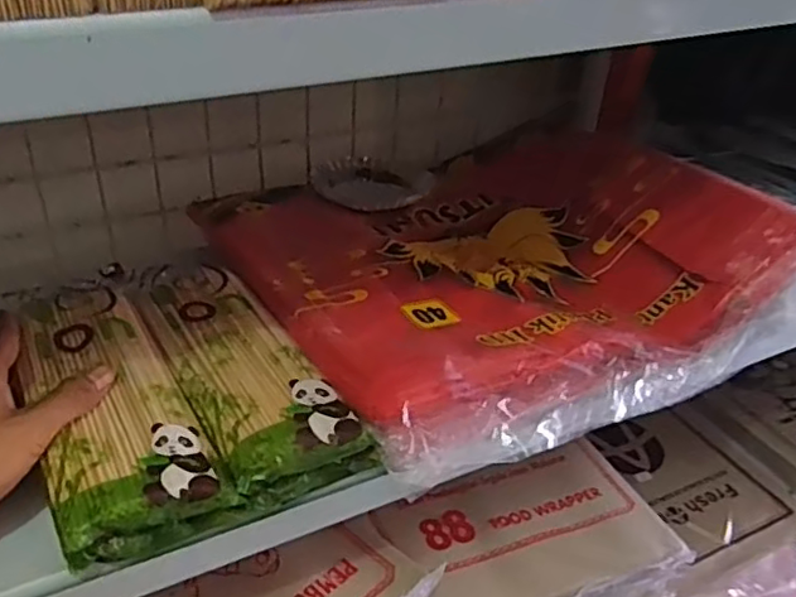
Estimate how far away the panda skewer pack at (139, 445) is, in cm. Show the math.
Edges: (63, 288), (158, 555)
Actual size ≈ 17.1 cm
Size in the image = sqrt((158 - 63)^2 + (555 - 288)^2) = 283 px
Focal length ≈ 720 px
Distance = focal length * actual size / size in the image = 720 * 17.1 / 283 = 43.5 cm
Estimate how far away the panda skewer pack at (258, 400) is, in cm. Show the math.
Edges: (179, 265), (311, 493)
Actual size ≈ 17.3 cm
Size in the image = sqrt((311 - 179)^2 + (493 - 265)^2) = 263 px
Distance = focal length * actual size / size in the image = 720 * 17.3 / 263 = 47.4 cm
